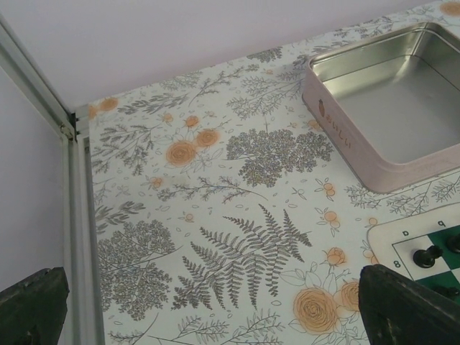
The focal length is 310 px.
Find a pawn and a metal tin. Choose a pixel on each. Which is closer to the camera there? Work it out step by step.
Pawn: at (425, 256), depth ≈ 28.6 cm
Metal tin: at (406, 93), depth ≈ 41.2 cm
Depths: 28.6 < 41.2
Closer: pawn
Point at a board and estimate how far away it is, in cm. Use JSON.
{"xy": [402, 236], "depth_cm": 31.2}
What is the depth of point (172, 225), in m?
0.357
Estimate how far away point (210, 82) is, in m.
0.476
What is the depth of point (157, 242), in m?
0.348
